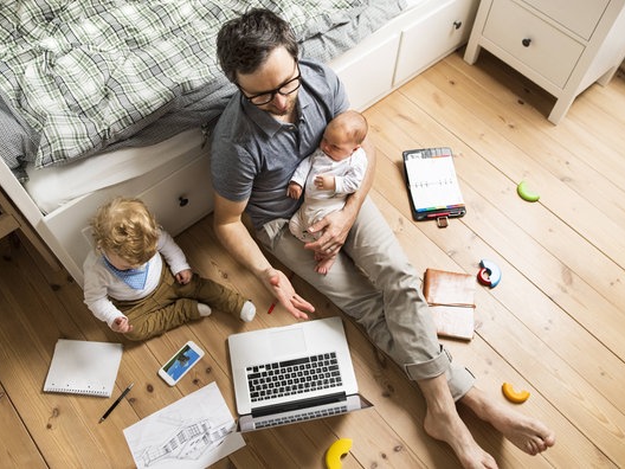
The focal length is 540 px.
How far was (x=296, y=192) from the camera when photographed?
1.45m

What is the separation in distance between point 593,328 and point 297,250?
913 millimetres

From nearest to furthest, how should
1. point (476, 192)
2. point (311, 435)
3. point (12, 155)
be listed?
1. point (12, 155)
2. point (311, 435)
3. point (476, 192)

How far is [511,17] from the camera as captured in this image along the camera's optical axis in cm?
194

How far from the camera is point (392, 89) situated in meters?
2.10

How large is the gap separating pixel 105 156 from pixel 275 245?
514mm

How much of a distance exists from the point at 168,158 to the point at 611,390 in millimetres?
1378

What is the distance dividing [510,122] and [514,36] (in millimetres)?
306

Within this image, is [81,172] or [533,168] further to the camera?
[533,168]

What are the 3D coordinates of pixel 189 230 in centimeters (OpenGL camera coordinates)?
(-40, 1, -177)

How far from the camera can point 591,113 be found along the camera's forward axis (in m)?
2.07

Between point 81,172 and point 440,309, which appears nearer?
point 81,172

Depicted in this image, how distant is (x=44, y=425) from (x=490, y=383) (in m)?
1.24

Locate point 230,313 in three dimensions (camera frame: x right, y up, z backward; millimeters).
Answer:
(-247, -236, -1614)

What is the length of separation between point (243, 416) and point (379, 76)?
1240mm

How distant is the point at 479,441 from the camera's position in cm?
145

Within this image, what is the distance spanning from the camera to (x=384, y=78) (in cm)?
198

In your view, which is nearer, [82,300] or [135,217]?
[135,217]

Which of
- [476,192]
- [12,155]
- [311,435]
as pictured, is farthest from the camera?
[476,192]

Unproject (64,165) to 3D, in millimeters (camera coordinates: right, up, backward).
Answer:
(-605, 169, -1302)

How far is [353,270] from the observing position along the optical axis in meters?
1.59

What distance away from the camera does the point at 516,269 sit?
5.68 feet

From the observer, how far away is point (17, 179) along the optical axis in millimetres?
1205
